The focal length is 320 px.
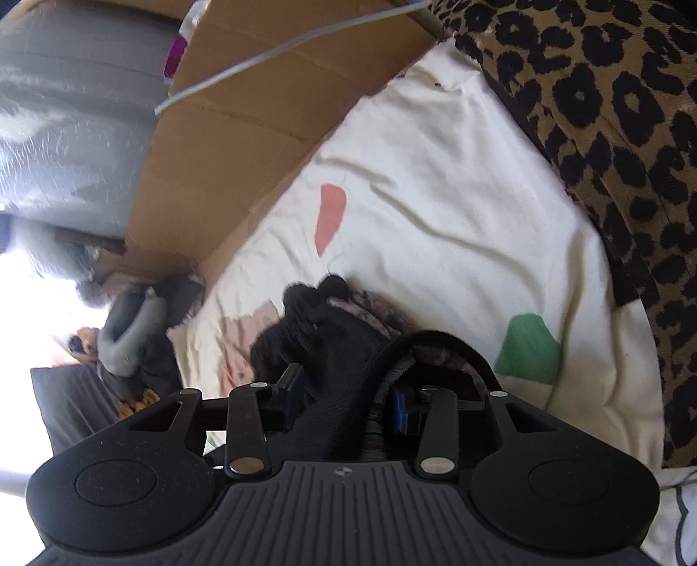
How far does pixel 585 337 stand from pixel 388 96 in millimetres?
263

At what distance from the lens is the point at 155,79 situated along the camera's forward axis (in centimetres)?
40.1

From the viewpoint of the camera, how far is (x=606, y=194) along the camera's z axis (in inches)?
3.50

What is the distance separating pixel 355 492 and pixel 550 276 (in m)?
0.156

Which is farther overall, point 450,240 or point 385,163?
point 385,163

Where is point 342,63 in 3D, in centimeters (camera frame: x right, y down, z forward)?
(-0.3, -25.3, 28.8)

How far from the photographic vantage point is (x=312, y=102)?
34.4 centimetres

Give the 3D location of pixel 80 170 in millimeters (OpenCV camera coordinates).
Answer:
(-522, -247, 441)

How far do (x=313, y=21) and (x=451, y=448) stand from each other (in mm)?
344

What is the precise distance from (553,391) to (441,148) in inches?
7.60

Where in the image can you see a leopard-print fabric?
(610, 131)

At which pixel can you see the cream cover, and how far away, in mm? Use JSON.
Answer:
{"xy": [458, 196], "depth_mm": 216}

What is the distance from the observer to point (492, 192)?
0.195m

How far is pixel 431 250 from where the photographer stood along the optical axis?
0.756 feet

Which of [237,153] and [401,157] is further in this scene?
[237,153]

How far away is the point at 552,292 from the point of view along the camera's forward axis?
0.489 feet

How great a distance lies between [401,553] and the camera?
0.118 ft

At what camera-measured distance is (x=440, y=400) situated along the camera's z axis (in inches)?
3.66

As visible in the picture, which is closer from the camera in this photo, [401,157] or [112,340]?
[401,157]
